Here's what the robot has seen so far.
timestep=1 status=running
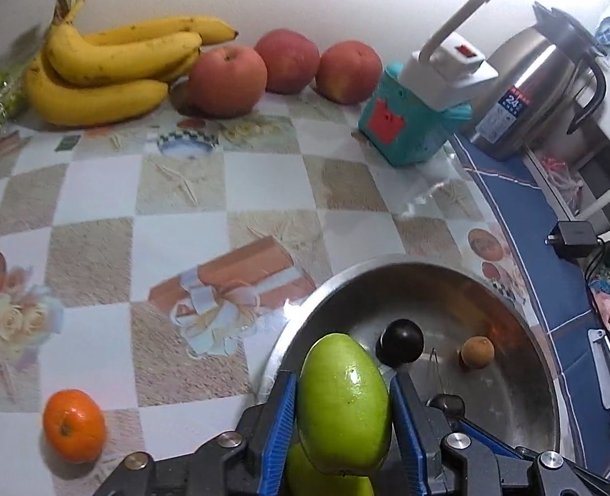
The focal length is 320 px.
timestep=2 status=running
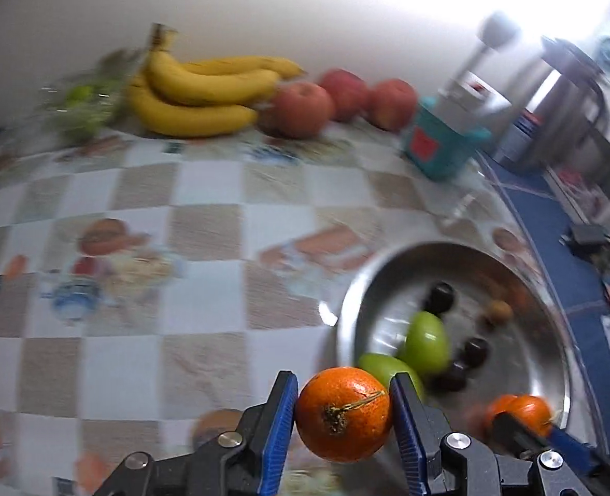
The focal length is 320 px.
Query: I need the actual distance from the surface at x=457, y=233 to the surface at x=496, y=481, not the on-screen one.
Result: Around 319mm
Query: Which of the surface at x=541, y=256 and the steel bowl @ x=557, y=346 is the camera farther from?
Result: The surface at x=541, y=256
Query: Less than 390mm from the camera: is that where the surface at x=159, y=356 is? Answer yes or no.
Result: Yes
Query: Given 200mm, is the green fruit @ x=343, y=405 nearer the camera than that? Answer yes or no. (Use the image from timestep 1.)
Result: Yes
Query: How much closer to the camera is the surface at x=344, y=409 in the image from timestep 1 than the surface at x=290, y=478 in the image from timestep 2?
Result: 68mm
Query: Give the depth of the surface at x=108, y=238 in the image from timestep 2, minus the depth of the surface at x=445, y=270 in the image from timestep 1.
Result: 40mm
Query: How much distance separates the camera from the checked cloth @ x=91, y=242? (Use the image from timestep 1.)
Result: Around 179mm
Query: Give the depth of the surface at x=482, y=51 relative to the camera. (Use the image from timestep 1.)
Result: Around 380mm
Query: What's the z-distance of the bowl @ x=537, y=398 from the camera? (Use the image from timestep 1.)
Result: Around 184mm
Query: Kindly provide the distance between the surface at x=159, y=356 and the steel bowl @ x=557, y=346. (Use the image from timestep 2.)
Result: Around 352mm
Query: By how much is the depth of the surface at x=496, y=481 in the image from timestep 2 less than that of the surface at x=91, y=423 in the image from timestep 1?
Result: 63mm
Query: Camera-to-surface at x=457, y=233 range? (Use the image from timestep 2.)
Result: Around 329mm
